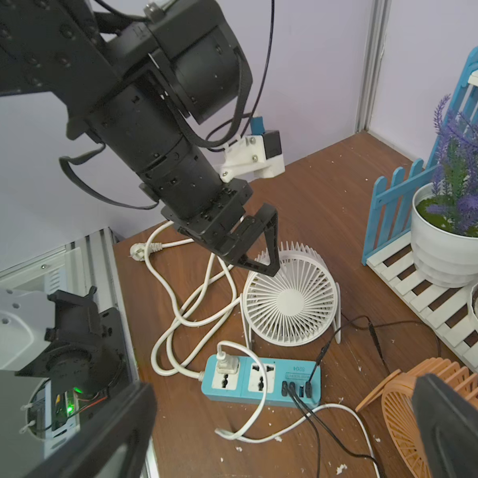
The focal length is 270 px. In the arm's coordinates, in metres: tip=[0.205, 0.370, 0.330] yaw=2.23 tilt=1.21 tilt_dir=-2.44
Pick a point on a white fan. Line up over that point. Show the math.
White fan: pixel (290, 302)
Going straight down, the gripper lands at: (302, 471)
Error right in the image ≈ 0.001 m
Error up in the image ≈ 0.165 m
Image right, in the arm's axes = (cos(yaw), sin(yaw)) = (cos(2.23), sin(2.23)) = (-0.612, 0.790)
Image up, in the arm's axes = (-sin(yaw), cos(yaw)) = (-0.790, -0.612)
Move = error right * image right + error up * image up = 0.001 * (-0.612, 0.790) + 0.165 * (-0.790, -0.612) = (-0.131, -0.100) m
New position = tip + move = (0.205, 0.370) + (-0.131, -0.100) = (0.074, 0.270) m
Distance to move = sqrt((-0.131)^2 + (-0.100)^2) = 0.165 m
Already lined up (within 0.02 m)? 0.165 >= 0.02, so no
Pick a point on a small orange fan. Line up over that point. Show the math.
Small orange fan: pixel (394, 389)
Going straight down, the gripper lands at: (302, 471)
Error right in the image ≈ 0.104 m
Error up in the image ≈ 0.056 m
Image right, in the arm's axes = (cos(yaw), sin(yaw)) = (cos(2.23), sin(2.23)) = (-0.612, 0.790)
Image up, in the arm's axes = (-sin(yaw), cos(yaw)) = (-0.790, -0.612)
Move = error right * image right + error up * image up = 0.104 * (-0.612, 0.790) + 0.056 * (-0.790, -0.612) = (-0.108, 0.048) m
New position = tip + move = (0.205, 0.370) + (-0.108, 0.048) = (0.097, 0.418) m
Distance to move = sqrt((-0.108)^2 + 0.048^2) = 0.118 m
Already lined up (within 0.02 m)? 0.118 >= 0.02, so no
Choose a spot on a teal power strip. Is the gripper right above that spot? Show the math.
Teal power strip: pixel (237, 387)
Going straight down, the gripper lands at: (302, 471)
Error right in the image ≈ -0.077 m
Error up in the image ≈ 0.079 m
Image right, in the arm's axes = (cos(yaw), sin(yaw)) = (cos(2.23), sin(2.23)) = (-0.612, 0.790)
Image up, in the arm's axes = (-sin(yaw), cos(yaw)) = (-0.790, -0.612)
Move = error right * image right + error up * image up = -0.077 * (-0.612, 0.790) + 0.079 * (-0.790, -0.612) = (-0.015, -0.109) m
New position = tip + move = (0.205, 0.370) + (-0.015, -0.109) = (0.190, 0.261) m
Distance to move = sqrt((-0.015)^2 + (-0.109)^2) = 0.110 m
Lined up (within 0.02 m)? 0.110 >= 0.02, so no
